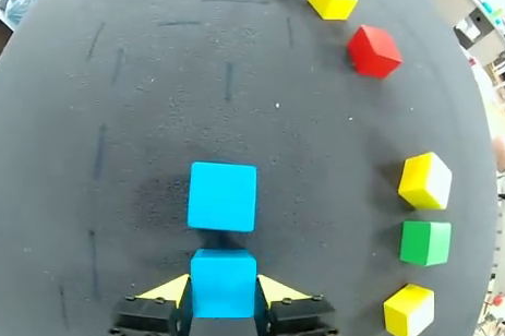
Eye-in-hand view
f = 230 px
Prompt: What width must the gripper clear to close on the blue cube seen at (224, 189)? (Unit: inches) Digits only.
Response: 1.2

Prompt: what is distance of the blue cube seen at (224, 189) to the camera
(Unit: inches) Digits only.
Response: 4.1

